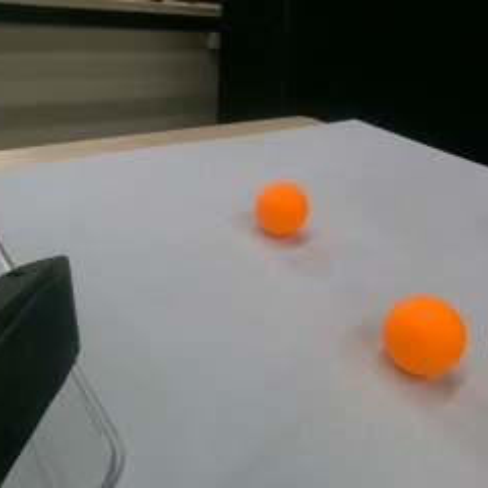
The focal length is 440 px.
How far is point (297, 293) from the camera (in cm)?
28.0
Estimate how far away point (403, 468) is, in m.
0.18
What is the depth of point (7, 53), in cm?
131.1
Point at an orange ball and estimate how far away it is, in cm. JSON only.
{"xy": [423, 326], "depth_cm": 20.9}
